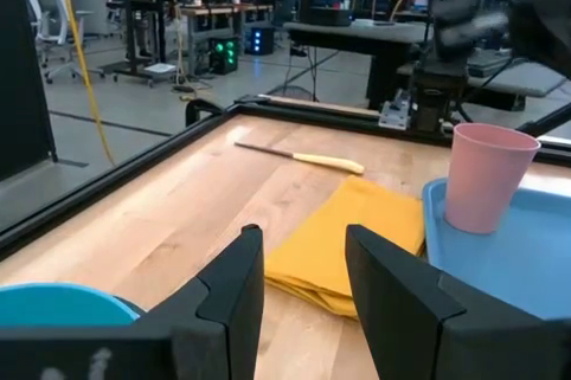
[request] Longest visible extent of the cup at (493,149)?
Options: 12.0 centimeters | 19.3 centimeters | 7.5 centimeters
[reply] 12.0 centimeters
